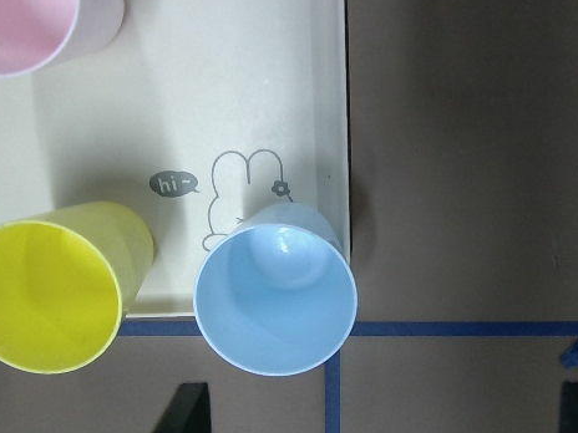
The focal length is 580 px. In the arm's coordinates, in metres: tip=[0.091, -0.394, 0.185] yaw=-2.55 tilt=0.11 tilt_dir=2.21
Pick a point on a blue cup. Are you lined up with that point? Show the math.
Blue cup: pixel (274, 296)
Where the gripper would land: (364, 216)
Error right in the picture ≈ -0.051 m
Error up in the picture ≈ -0.039 m
Picture right, in the arm's axes = (cos(yaw), sin(yaw)) = (cos(-2.55), sin(-2.55)) = (-0.830, -0.558)
Picture up, in the arm's axes = (-sin(yaw), cos(yaw)) = (0.558, -0.830)
Move = error right * picture right + error up * picture up = -0.051 * (-0.830, -0.558) + (-0.039) * (0.558, -0.830) = (0.021, 0.061) m
New position = tip + move = (0.091, -0.394) + (0.021, 0.061) = (0.112, -0.333) m
Distance to move = sqrt(0.021^2 + 0.061^2) = 0.065 m
Lined up (within 0.02 m)? 0.065 >= 0.02, so no
